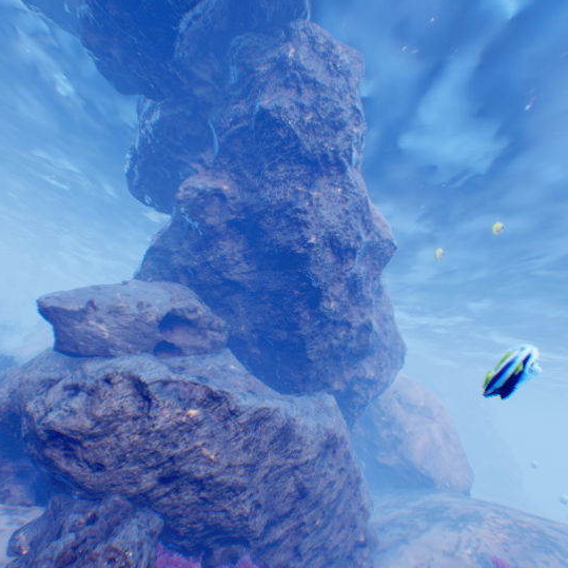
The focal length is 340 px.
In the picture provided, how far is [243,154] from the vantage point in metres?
8.76

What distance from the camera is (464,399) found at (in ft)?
132

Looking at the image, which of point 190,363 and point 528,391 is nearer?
point 190,363

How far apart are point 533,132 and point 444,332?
23.6 m

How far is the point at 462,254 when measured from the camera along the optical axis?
59.2ft

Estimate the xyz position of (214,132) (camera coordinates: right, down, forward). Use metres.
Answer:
(-1.90, -4.12, 9.04)

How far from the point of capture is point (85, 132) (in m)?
15.7

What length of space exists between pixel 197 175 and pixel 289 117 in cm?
288

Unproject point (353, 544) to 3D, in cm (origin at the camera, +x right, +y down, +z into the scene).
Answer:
(161, 608, 800)

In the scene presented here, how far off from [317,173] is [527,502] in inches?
1550

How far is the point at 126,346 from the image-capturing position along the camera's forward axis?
23.8 ft

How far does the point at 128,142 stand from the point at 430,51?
13173 millimetres

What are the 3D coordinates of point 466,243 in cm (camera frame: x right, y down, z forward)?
(902, -200, 1704)

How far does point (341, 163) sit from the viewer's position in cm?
843

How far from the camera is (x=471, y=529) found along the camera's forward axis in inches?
353

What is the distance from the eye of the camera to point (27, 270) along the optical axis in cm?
5452

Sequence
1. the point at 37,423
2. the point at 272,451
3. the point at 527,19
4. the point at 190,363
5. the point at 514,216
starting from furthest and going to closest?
the point at 514,216 → the point at 527,19 → the point at 190,363 → the point at 272,451 → the point at 37,423

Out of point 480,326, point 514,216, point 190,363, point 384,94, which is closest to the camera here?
point 190,363

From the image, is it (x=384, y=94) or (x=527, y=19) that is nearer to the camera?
(x=527, y=19)

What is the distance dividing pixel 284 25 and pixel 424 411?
17415 mm

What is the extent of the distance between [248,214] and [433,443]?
531 inches

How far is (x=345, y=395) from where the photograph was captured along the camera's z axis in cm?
1116

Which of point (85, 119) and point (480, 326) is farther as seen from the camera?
point (480, 326)
